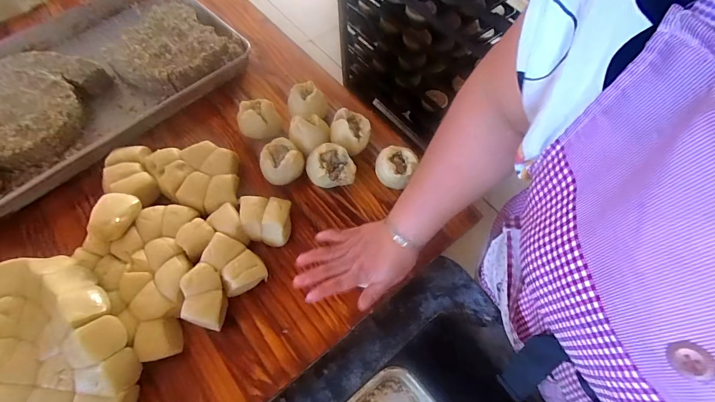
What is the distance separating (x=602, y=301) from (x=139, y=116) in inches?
30.96

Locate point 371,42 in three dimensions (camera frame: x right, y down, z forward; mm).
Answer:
(55, -640, 1374)

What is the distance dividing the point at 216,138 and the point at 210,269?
0.30m

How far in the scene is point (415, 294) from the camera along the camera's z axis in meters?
0.58

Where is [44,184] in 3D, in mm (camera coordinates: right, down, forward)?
(-532, -28, 576)

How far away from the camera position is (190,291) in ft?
1.53

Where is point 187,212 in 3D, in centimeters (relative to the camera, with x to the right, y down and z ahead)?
(-27.0, 1.9, 53.9)

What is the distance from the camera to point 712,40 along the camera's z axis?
138mm

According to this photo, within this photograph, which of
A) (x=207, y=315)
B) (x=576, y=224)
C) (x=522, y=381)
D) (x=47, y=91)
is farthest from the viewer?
(x=47, y=91)

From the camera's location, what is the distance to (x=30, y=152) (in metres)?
0.61

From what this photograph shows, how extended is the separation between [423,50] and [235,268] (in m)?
1.04

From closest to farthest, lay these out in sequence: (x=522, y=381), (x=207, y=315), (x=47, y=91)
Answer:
1. (x=522, y=381)
2. (x=207, y=315)
3. (x=47, y=91)

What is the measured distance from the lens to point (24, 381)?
17.09 inches

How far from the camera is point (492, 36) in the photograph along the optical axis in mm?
1403

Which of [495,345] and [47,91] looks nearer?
[495,345]

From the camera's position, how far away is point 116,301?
0.47 meters

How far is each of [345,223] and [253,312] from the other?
7.79 inches

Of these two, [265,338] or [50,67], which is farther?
[50,67]

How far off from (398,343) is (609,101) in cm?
45.9

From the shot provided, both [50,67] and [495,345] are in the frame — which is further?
[50,67]

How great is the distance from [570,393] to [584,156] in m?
0.24

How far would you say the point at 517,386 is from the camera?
0.36m

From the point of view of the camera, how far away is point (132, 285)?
478 mm
